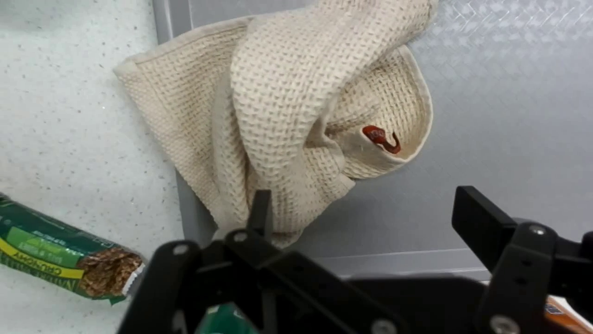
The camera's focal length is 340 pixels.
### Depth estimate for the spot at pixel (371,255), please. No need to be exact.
27 centimetres.

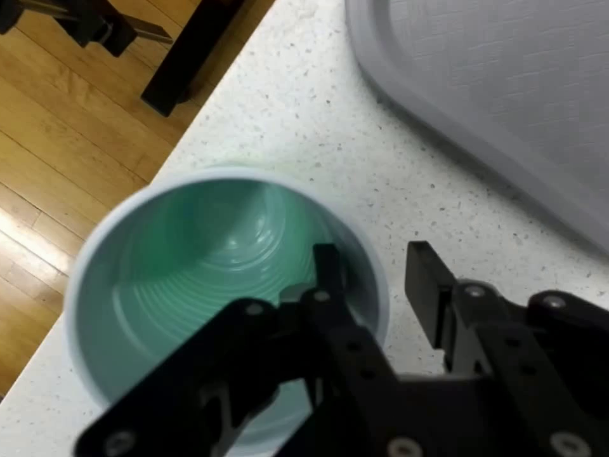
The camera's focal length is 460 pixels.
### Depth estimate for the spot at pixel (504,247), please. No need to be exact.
25 centimetres.

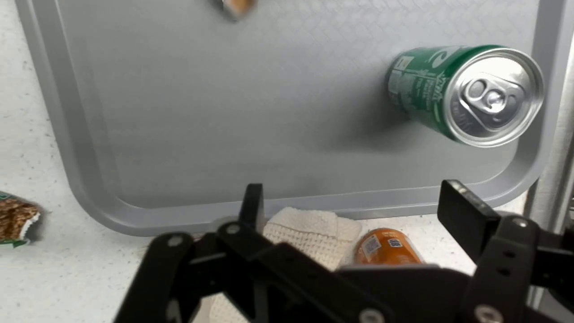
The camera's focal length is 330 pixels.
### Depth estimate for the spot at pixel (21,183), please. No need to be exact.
29 centimetres.

